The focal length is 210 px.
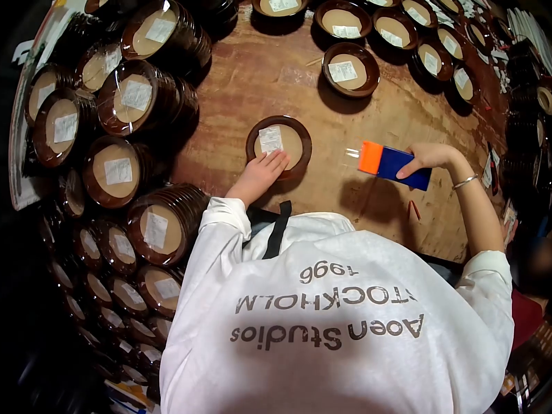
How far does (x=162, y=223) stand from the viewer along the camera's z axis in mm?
388

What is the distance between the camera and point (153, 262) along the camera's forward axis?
37.7cm

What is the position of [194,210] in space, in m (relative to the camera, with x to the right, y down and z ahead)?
(-0.172, 0.007, 0.424)

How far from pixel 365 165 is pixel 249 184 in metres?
0.236

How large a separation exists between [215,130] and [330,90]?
0.316 meters

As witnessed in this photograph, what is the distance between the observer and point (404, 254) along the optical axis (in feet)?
0.873

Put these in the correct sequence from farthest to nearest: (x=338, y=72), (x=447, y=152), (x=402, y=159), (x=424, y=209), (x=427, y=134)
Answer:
(x=424, y=209) → (x=427, y=134) → (x=338, y=72) → (x=402, y=159) → (x=447, y=152)

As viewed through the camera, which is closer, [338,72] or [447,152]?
[447,152]

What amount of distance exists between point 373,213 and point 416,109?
1.140 ft

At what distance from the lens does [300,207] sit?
1.848 ft

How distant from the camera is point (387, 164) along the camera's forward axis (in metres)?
0.341

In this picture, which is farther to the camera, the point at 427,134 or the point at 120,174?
the point at 427,134

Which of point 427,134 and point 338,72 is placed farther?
point 427,134

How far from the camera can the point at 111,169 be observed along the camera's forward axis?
0.336 meters

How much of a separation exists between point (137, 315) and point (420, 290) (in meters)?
0.657

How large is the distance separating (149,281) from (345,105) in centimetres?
64.8

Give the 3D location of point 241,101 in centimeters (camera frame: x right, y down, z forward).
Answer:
(-9.3, -27.2, 49.6)

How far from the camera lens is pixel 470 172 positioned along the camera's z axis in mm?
238

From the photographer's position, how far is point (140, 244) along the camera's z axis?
364mm

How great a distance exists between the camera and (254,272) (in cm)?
30.5

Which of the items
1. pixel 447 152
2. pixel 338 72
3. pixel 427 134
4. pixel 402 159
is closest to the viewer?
pixel 447 152

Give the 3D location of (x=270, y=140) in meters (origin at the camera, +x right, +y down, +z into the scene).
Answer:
(-0.015, -0.154, 0.478)

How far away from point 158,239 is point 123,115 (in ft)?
0.879
